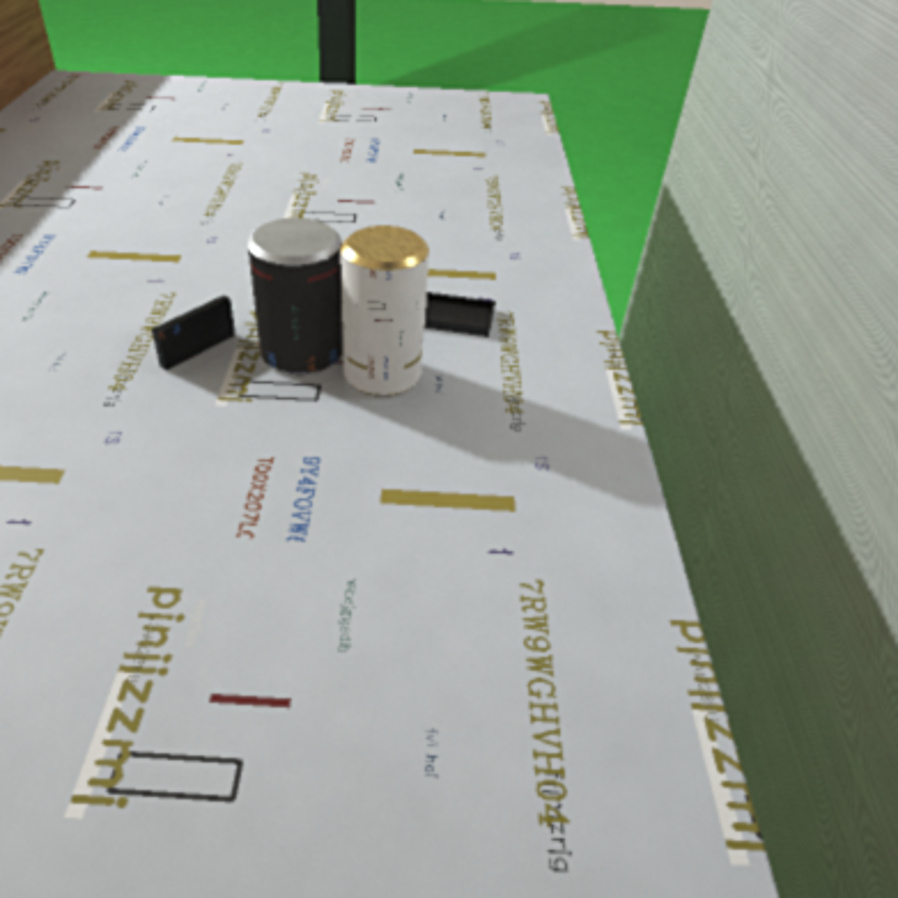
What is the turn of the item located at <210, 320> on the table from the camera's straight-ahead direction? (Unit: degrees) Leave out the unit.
34
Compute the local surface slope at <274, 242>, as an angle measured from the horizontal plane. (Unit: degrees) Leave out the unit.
1
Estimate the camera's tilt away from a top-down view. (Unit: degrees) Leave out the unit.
49
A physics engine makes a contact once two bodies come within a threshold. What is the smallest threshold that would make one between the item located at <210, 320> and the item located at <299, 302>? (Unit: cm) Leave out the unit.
3
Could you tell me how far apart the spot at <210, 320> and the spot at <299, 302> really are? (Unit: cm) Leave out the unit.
10
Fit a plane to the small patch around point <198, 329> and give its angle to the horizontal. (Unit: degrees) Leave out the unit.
89
